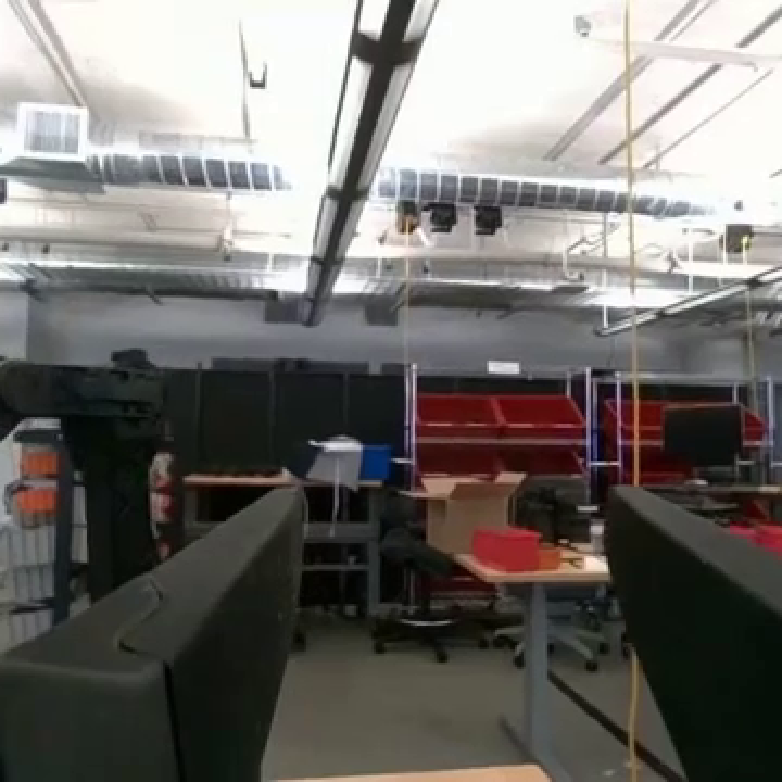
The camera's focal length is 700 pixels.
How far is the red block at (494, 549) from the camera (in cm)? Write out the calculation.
Actual span ≈ 23.4 cm
Endpoints: (472, 549), (537, 549)
Apparent span = 537 − 472 = 65 px
Distance from the camera = focal length × actual span ÷ apparent span = 700 × 23.4 ÷ 65 = 252.0 cm
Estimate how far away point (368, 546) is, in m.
4.198
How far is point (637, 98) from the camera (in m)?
3.493
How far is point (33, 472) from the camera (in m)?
2.525
